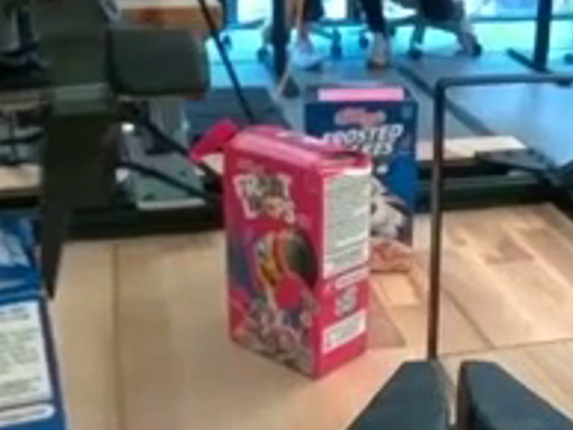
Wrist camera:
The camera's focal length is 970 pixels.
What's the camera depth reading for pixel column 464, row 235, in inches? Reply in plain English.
The camera is separated from pixel column 464, row 235 by 28.2 in.

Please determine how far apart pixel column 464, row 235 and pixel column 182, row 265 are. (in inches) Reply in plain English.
The direct distance between pixel column 464, row 235 and pixel column 182, row 265 works out to 8.2 in.

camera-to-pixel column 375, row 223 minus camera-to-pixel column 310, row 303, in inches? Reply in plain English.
The front-to-back separation from pixel column 310, row 303 back to pixel column 375, row 223 is 4.8 in.

